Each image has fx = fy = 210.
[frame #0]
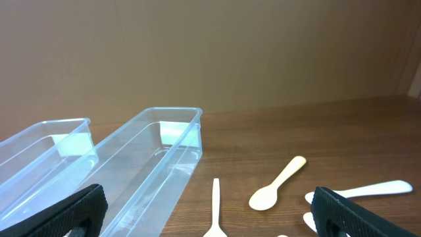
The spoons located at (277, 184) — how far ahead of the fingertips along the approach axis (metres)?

about 0.189 meters

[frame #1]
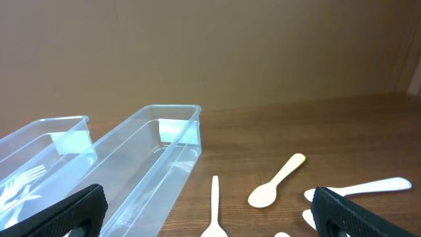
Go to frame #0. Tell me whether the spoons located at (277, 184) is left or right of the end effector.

right

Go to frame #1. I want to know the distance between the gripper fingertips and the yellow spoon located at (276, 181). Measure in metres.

about 0.269 meters

